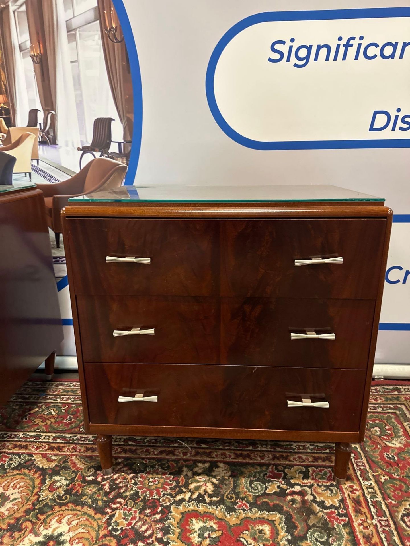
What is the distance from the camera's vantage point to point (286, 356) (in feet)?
3.30

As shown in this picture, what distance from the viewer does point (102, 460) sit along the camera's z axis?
114 centimetres

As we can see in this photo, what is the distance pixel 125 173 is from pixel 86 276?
709mm

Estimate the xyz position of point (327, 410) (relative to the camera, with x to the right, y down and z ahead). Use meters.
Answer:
(0.36, 0.41, 1.04)

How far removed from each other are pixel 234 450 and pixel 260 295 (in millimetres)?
655

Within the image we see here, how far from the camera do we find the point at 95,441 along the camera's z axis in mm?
1263

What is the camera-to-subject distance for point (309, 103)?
139cm

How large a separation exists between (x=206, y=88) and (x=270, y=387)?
3.77ft

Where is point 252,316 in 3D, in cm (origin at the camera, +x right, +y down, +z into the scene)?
(13, 12, 98)

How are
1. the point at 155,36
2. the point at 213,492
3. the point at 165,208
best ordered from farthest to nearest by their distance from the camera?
the point at 155,36, the point at 213,492, the point at 165,208

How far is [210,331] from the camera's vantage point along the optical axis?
100cm

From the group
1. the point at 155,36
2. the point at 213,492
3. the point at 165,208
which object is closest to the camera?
the point at 165,208

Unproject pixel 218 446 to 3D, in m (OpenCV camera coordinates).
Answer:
(0.05, 0.64, 1.28)

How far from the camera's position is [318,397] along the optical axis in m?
1.04

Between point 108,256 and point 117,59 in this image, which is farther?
point 117,59

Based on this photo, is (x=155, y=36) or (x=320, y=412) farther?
(x=155, y=36)

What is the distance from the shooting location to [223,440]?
131cm

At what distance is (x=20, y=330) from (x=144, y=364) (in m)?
0.58

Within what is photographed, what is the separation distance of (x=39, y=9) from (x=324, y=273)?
1.53 metres

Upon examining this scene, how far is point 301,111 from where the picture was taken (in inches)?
55.1

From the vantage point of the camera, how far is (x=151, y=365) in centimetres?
104

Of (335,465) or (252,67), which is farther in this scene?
(252,67)

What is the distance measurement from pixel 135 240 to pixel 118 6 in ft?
3.39
